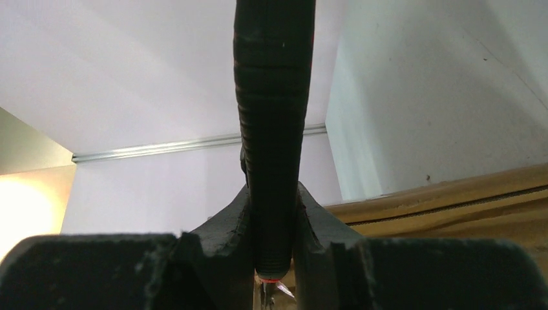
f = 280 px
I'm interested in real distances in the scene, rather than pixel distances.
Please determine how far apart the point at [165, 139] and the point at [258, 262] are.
Around 961 mm.
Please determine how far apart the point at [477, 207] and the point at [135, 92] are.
Around 810 mm.
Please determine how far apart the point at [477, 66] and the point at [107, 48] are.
Around 707 mm.
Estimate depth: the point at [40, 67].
654 mm, roughly.
